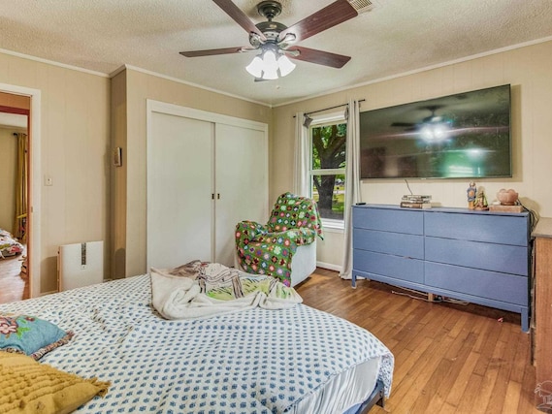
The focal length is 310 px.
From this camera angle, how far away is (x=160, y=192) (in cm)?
356

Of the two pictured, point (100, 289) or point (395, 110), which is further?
point (395, 110)

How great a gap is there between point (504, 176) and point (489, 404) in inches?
78.0

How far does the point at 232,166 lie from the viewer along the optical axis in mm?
4271

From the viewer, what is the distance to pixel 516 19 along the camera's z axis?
2327 mm

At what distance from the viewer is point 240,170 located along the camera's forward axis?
4.37 meters

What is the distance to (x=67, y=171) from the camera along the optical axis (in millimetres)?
3273

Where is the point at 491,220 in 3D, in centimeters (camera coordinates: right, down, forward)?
(180, 11, 254)

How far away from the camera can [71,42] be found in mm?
2744

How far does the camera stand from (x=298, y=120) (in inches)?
172

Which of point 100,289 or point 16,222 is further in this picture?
point 16,222

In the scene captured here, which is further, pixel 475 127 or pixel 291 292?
pixel 475 127

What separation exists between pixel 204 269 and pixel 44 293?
223 cm

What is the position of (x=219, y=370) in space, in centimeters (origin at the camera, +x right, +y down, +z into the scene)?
(-19, 56, 104)

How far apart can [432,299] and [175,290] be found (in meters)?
2.59

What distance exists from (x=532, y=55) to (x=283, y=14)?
88.6 inches

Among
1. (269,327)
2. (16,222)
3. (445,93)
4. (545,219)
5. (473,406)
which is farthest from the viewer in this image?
(16,222)

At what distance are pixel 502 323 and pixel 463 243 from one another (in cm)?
73

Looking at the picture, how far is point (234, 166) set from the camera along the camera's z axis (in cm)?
429

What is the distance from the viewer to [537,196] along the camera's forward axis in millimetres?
2684

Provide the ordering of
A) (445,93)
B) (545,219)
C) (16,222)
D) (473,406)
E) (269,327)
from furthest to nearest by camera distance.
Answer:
(16,222)
(445,93)
(545,219)
(473,406)
(269,327)

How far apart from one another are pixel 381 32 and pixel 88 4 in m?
2.23

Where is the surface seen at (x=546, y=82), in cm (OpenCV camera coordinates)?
(234, -107, 263)
